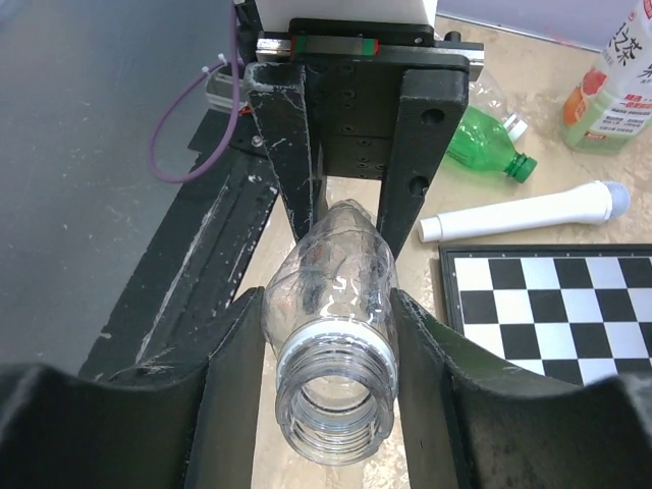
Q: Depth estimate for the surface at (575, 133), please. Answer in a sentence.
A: The estimated depth of the surface at (575, 133) from the camera is 0.485m.
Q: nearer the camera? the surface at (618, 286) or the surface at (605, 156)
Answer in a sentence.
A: Between the surface at (618, 286) and the surface at (605, 156), the one that comes first in depth is the surface at (618, 286).
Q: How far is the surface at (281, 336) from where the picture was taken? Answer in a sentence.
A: In this image, the depth of the surface at (281, 336) is roughly 0.126m.
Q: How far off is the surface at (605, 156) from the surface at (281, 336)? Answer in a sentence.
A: distance from the surface at (281, 336) to the surface at (605, 156) is roughly 0.541m
